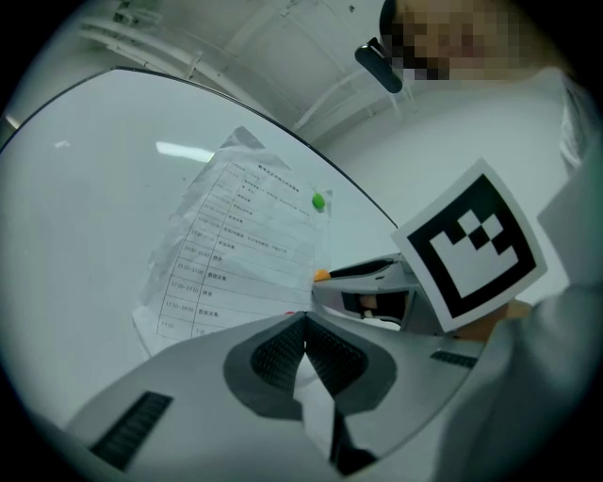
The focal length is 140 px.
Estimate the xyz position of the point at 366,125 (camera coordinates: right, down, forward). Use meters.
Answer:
(0.792, -1.457, 1.388)

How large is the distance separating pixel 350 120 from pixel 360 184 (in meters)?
1.12

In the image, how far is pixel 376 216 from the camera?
1.519ft

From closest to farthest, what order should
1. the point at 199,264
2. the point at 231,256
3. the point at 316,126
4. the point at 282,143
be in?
the point at 199,264 → the point at 231,256 → the point at 282,143 → the point at 316,126

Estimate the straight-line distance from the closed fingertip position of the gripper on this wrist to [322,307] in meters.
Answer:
0.07

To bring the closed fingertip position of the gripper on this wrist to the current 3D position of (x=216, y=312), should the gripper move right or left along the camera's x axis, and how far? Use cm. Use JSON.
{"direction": "left", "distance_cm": 8.1}

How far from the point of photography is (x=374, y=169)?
1087 mm

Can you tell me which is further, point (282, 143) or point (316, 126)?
point (316, 126)

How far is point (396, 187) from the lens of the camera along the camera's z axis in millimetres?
899

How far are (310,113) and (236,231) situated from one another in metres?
1.70

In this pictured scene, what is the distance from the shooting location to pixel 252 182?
0.18m

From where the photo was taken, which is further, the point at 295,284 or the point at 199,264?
the point at 295,284

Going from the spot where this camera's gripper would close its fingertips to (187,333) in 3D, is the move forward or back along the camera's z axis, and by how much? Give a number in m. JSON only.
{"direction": "back", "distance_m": 0.027}

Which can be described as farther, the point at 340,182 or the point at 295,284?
the point at 340,182

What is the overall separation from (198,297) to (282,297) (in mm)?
82

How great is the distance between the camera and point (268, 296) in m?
0.14

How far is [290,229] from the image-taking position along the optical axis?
0.19m

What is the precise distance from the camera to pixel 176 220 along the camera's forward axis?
0.347 ft

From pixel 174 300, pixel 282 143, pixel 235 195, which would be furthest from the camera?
pixel 282 143

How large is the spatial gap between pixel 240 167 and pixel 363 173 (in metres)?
1.29

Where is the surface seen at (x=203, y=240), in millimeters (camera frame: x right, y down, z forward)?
(-92, -2, 118)

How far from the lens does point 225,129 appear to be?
0.18 meters

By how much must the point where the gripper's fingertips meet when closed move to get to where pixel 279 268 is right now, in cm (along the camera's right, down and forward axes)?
(-3.4, -2.3, 4.9)

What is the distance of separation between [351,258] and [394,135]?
5.169ft

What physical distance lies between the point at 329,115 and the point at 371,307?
2.05 meters

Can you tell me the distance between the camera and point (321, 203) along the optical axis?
24.9 centimetres

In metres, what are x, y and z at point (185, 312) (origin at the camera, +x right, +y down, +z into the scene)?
(-0.094, 0.056, 0.088)
